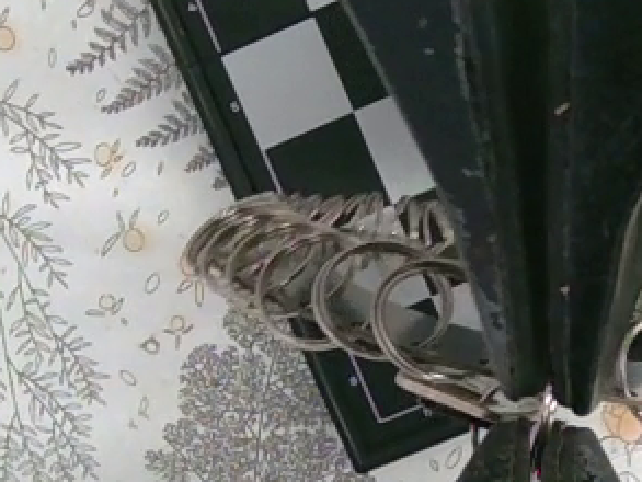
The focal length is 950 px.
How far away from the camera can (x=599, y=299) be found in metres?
0.107

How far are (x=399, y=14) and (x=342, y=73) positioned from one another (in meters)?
0.259

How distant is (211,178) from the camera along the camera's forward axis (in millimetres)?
383

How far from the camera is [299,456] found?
0.377 metres

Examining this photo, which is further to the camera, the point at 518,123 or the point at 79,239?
the point at 79,239

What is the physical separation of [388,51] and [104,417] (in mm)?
326

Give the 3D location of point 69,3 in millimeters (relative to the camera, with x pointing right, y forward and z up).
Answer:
(-89, 395, 88)

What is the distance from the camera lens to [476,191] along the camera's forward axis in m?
0.103

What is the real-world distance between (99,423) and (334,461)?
93 millimetres

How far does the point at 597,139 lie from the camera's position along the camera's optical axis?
0.091 metres

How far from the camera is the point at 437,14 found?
8.9cm

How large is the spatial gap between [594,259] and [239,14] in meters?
0.272

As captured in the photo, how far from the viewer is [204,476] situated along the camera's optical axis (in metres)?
0.387

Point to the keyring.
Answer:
(299, 264)

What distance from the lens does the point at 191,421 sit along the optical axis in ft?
1.271

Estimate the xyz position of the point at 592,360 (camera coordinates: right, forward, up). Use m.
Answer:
(0.034, 0.116, -0.015)

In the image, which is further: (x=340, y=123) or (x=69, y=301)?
(x=69, y=301)

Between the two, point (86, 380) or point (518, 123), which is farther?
point (86, 380)
